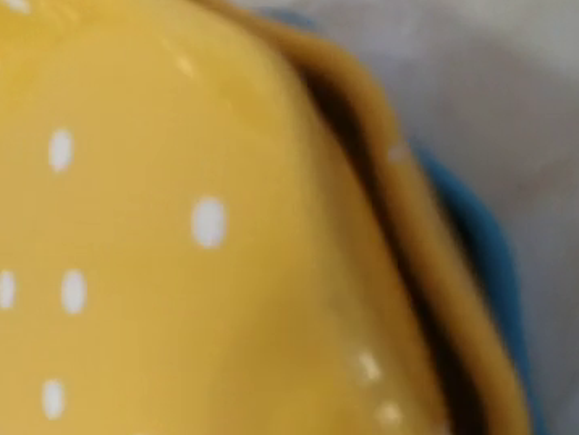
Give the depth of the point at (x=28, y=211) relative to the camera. About 16.1 centimeters.
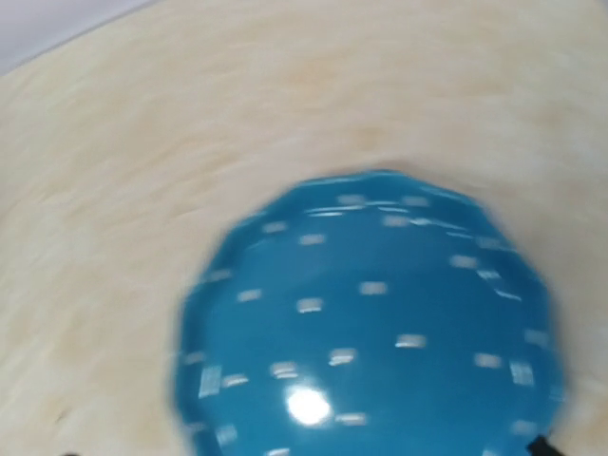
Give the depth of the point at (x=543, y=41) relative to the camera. About 28.3 centimeters.
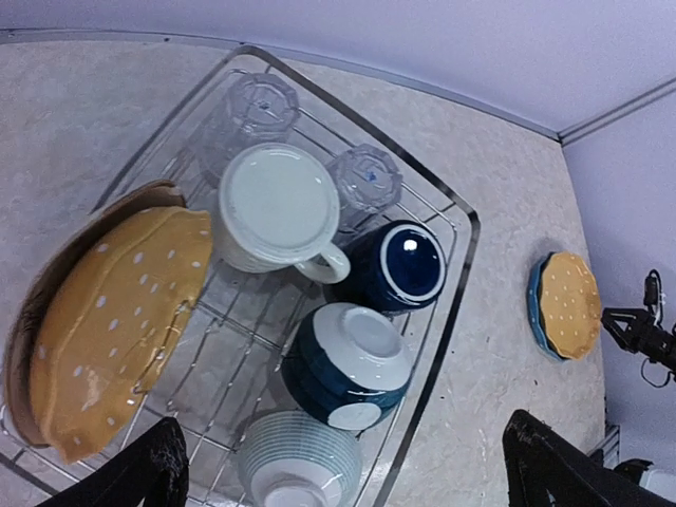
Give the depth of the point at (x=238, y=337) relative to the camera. About 35.1 centimeters.
